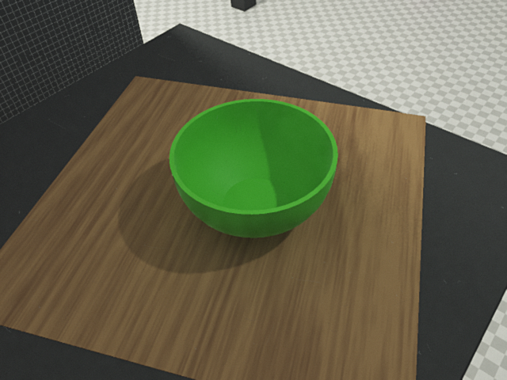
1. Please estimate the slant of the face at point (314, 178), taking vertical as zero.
34 deg.
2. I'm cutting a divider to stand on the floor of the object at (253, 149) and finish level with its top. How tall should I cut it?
3.1 inches.
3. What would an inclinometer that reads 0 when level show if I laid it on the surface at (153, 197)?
0 deg.
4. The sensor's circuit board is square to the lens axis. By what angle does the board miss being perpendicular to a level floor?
48 deg.
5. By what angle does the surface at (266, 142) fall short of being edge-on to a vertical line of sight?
34 deg.
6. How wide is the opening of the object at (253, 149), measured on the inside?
6.2 inches.
